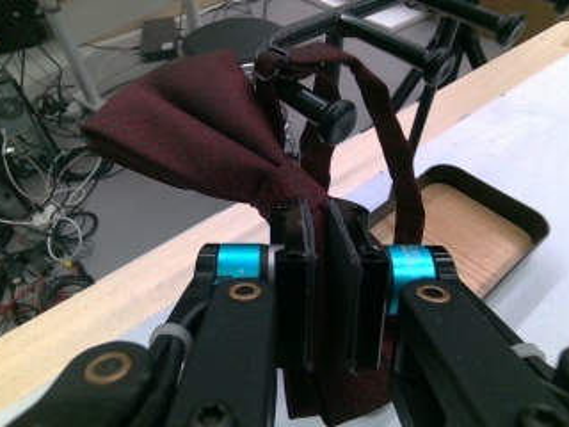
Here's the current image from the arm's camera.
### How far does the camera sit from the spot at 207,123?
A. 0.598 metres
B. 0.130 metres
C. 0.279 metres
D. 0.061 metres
B. 0.130 metres

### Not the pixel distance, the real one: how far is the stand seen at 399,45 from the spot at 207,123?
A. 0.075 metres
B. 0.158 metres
A. 0.075 metres

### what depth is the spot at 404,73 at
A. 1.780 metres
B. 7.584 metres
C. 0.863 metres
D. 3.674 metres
A. 1.780 metres

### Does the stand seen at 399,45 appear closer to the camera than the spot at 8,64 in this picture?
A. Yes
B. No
A. Yes

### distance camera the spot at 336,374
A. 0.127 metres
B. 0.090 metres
B. 0.090 metres

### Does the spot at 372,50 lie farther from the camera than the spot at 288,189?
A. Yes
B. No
A. Yes

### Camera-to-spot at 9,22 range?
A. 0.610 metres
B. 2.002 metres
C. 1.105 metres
B. 2.002 metres

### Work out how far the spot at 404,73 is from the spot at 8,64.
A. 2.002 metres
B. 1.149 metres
A. 2.002 metres

